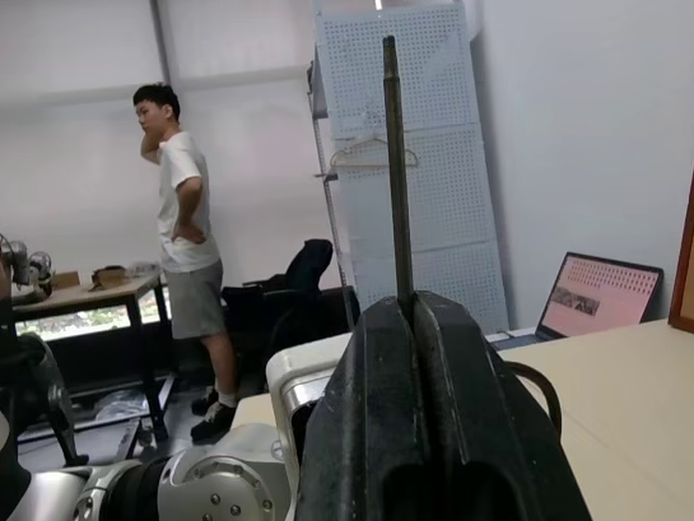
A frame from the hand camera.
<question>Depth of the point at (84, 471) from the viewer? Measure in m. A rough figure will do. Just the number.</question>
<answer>0.30</answer>
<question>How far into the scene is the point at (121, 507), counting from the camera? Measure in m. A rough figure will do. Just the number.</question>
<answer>0.26</answer>
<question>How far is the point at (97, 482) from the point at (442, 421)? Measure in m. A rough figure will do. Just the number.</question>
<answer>0.28</answer>
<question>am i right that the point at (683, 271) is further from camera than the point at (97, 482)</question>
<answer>Yes</answer>
